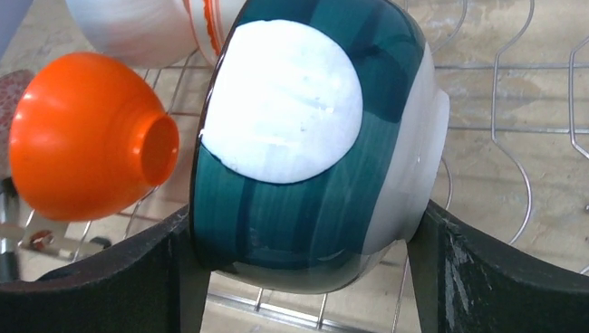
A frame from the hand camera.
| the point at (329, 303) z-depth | 259 mm |
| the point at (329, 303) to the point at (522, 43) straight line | 224 mm |
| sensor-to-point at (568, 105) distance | 241 mm |
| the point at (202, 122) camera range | 97 mm |
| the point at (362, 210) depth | 95 mm |
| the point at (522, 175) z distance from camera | 236 mm |
